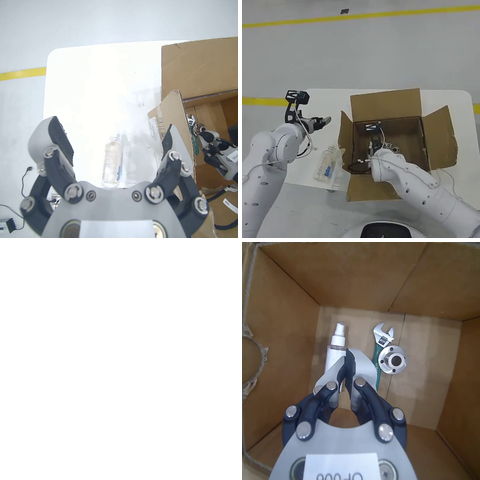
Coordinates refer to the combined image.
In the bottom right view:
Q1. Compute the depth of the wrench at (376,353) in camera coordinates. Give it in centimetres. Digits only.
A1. 22.8

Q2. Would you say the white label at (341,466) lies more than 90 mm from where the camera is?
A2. no

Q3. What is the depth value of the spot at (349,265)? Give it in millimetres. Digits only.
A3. 105

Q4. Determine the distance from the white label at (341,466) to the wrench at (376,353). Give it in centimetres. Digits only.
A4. 19.5

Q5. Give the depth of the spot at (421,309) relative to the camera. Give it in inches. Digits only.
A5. 7.5

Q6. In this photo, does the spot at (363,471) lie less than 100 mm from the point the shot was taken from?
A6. yes

